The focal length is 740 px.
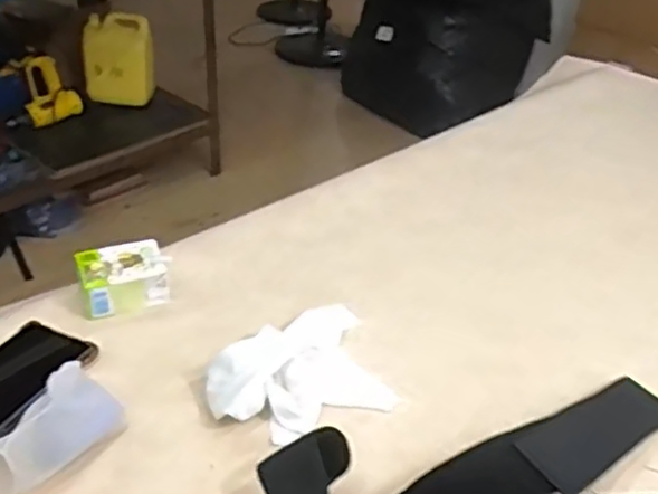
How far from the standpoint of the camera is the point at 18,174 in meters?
2.017

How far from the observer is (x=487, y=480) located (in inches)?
19.27

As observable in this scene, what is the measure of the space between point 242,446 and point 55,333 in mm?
203

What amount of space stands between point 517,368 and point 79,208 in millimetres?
1708

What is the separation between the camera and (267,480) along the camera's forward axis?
1.628 feet

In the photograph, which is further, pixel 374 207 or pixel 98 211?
pixel 98 211

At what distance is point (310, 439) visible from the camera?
48.8 cm

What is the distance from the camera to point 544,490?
49.2 centimetres

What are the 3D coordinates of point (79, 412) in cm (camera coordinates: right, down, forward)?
(-17.7, 11.8, 53.4)

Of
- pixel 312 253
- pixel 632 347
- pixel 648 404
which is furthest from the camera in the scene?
pixel 312 253

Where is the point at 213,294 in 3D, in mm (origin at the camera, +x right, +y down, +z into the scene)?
(-108, 45, 701)

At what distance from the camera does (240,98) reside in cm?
231.6

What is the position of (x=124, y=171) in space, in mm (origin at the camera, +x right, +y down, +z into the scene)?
(-587, -217, 2155)

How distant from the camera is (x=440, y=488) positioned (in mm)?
480

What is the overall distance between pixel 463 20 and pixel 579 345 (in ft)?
6.715

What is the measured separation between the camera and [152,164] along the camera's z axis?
7.252ft

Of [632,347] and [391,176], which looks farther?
[391,176]

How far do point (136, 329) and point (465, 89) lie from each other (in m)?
2.217

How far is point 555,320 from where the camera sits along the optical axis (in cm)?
69.1

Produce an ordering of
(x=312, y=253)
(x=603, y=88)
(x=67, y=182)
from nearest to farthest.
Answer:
(x=312, y=253), (x=603, y=88), (x=67, y=182)

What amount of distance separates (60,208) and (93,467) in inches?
64.62

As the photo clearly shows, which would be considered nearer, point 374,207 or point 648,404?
point 648,404

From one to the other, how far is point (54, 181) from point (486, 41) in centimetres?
152.9
